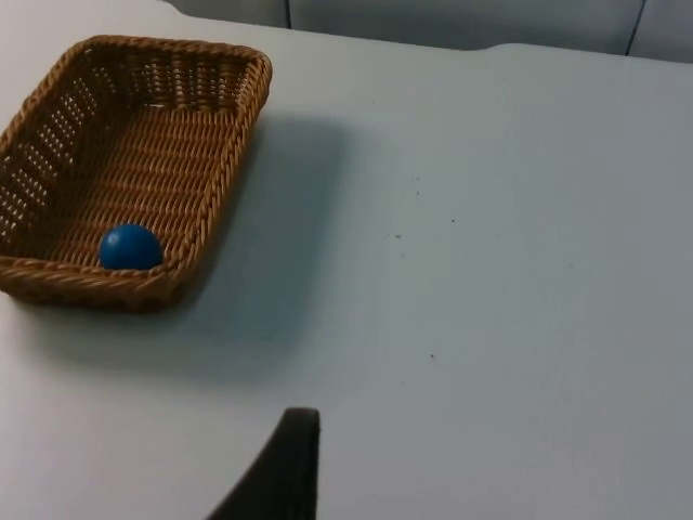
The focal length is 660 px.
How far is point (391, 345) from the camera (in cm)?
46.7
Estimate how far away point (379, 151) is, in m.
0.62
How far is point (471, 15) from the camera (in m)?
0.77
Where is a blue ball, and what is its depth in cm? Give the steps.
Pixel: (131, 246)
Edges: (100, 247), (160, 247)
Span in pixels = 160 − 100 = 60 px
True span ≈ 4.2 cm
Distance = focal length × true span / span in pixels = 660 × 4.2 / 60 = 46.2 cm
